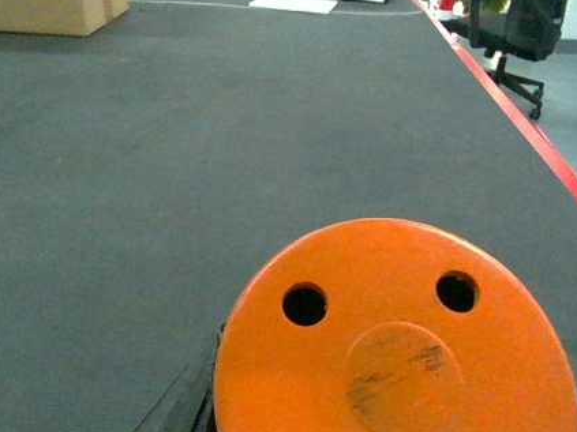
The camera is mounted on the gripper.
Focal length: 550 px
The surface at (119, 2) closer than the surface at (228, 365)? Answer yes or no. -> no
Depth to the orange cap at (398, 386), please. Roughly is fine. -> 68 millimeters
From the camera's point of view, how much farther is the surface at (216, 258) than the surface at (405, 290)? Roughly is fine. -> 440 millimeters
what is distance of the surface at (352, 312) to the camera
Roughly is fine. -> 71 millimeters
